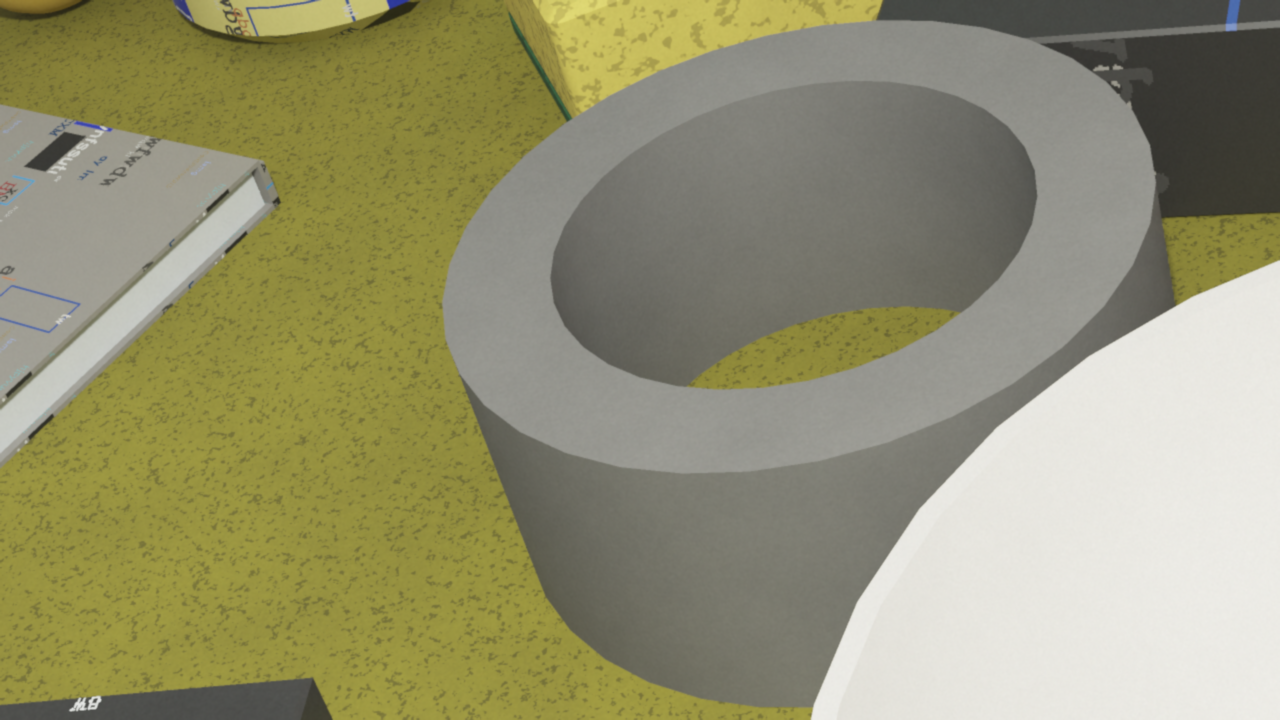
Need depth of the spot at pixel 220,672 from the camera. I'd say 423 mm.
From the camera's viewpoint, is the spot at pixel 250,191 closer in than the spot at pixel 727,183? no
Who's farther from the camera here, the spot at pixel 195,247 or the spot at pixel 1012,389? The spot at pixel 195,247 is the more distant one.
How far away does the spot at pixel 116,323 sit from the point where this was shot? The depth is 501 mm.
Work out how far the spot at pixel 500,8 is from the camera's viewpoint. I'd say 567 mm.
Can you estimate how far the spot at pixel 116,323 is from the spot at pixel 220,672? About 103 mm.
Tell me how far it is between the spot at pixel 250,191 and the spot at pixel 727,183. Looks like 129 mm.
